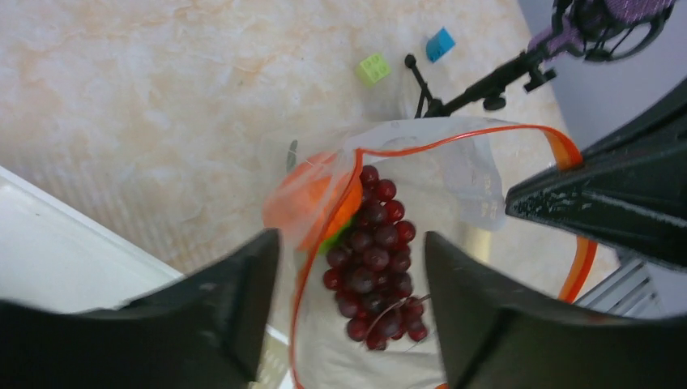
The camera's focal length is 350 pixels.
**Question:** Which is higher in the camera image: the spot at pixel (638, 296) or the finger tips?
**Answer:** the finger tips

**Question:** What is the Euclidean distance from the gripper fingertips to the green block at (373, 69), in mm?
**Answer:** 356

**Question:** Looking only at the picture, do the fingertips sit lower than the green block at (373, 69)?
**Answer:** yes

